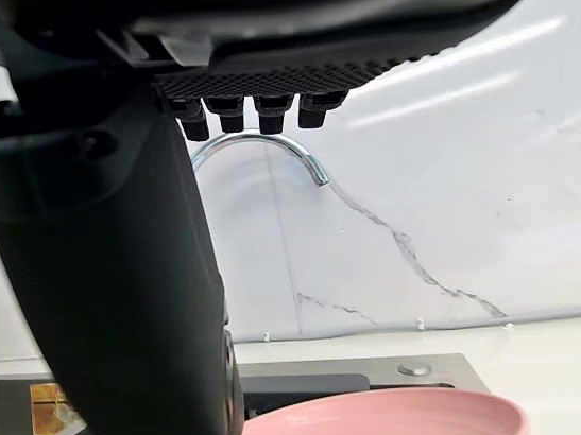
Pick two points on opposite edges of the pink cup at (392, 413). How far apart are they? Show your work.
Actual span ≈ 16.5 cm
Edges: (268, 413), (523, 413)
Apparent span = 523 - 268 = 255 px
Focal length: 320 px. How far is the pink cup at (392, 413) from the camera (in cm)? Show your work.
Distance from the camera = focal length * actual span / apparent span = 320 * 16.5 / 255 = 20.7 cm
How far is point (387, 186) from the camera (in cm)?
44.5
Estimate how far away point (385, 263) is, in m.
0.433
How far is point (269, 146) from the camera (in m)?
0.511
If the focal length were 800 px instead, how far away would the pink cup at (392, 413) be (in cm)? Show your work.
Distance from the camera = focal length * actual span / apparent span = 800 * 16.5 / 255 = 51.8 cm
